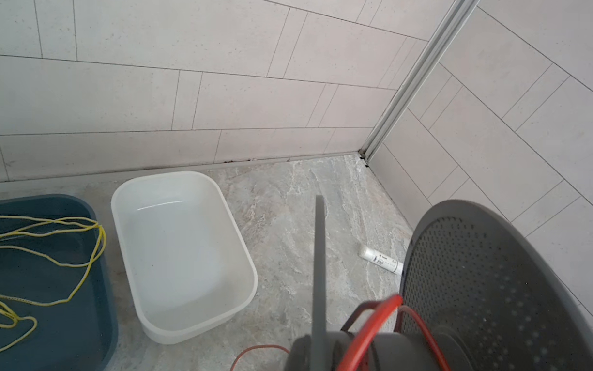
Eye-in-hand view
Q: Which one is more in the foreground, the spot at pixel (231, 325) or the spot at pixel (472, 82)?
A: the spot at pixel (231, 325)
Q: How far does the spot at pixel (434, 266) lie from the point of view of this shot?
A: 5.7 inches
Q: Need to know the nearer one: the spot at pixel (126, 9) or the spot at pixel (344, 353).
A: the spot at pixel (344, 353)
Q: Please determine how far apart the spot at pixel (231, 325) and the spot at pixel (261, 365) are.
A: 2.7 inches
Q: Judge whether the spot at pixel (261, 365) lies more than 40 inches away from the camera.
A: no
